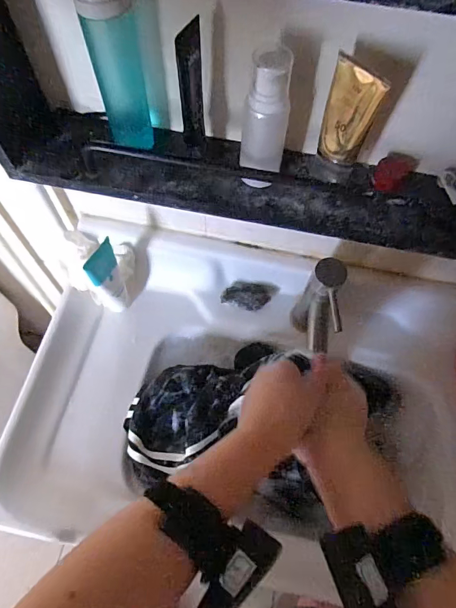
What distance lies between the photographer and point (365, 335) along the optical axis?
0.700 meters

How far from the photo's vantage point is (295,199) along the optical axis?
1.477 feet

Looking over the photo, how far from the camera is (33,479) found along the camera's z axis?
60.2 centimetres

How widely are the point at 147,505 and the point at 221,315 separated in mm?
445

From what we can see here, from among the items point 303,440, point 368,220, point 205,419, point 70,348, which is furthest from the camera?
point 70,348

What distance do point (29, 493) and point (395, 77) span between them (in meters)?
0.682

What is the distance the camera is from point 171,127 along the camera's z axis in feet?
1.604

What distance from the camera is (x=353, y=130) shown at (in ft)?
1.254

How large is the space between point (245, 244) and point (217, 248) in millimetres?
48

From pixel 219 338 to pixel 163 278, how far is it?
0.142 metres

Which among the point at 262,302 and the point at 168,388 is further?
the point at 262,302

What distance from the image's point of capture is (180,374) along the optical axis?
64.4 centimetres

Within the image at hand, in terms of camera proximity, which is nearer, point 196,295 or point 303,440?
point 303,440

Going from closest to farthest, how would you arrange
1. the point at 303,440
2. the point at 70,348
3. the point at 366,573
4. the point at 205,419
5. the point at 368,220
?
the point at 366,573
the point at 303,440
the point at 368,220
the point at 205,419
the point at 70,348

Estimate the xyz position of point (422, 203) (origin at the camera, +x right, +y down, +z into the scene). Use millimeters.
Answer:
(206, -106, 442)

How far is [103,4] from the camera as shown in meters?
0.342

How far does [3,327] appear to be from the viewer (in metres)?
1.072

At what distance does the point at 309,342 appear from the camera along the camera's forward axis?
597mm

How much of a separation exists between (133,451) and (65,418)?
13.3 cm

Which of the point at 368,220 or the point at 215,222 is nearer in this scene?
the point at 368,220

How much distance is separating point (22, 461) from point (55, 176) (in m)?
0.406

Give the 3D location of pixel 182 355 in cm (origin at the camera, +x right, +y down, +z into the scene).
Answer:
(-7.9, 9.0, 72.3)

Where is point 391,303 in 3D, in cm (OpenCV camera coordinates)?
(27.1, 0.0, 69.2)
